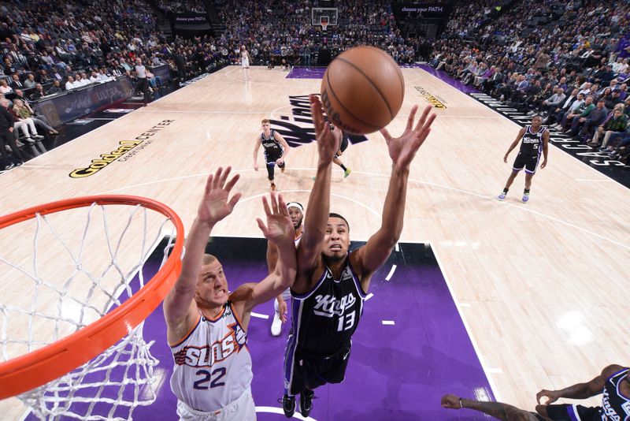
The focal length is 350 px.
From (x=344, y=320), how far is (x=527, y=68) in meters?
18.5

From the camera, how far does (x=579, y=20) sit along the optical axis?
18.5m

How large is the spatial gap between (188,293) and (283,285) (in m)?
0.54

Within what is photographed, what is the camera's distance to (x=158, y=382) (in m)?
3.27

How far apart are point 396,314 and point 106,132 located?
31.9 ft

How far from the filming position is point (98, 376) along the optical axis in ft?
10.7

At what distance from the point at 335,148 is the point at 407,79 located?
61.7 ft

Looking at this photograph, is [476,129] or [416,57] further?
[416,57]

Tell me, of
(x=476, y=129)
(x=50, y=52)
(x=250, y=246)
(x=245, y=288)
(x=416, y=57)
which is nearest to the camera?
(x=245, y=288)

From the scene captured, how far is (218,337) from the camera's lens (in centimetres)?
206

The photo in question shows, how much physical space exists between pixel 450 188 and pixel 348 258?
547 centimetres

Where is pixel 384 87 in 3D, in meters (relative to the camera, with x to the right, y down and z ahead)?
(0.40, -0.71, 1.99)

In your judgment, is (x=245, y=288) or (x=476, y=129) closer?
(x=245, y=288)

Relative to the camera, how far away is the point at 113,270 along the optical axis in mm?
4812

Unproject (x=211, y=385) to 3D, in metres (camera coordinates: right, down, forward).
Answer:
(-0.62, 1.05, 2.08)

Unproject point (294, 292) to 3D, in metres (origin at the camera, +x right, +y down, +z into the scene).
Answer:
(-0.13, 0.51, 2.15)

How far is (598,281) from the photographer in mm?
4664

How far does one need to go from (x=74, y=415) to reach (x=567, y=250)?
617cm

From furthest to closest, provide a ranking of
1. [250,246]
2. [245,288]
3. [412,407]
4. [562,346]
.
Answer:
[250,246], [562,346], [412,407], [245,288]

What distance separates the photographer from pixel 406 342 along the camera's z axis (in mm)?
3717

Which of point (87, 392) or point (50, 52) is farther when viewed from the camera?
point (50, 52)

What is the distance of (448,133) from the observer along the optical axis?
1048 centimetres

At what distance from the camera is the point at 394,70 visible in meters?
2.10
